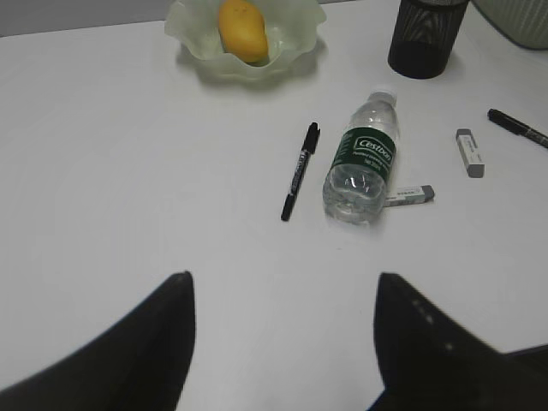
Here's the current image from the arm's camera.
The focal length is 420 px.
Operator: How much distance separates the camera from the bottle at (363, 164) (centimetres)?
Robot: Around 39.1cm.
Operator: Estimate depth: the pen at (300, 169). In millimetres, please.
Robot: 451mm, roughly.
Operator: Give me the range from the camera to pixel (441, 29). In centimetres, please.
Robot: About 51.0cm from the camera.
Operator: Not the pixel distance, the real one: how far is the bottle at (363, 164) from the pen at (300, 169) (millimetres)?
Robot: The distance is about 81mm.
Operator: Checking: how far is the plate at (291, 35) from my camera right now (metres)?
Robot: The camera is 0.617m from the plate at (291, 35).
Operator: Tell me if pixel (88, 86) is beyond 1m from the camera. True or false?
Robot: false
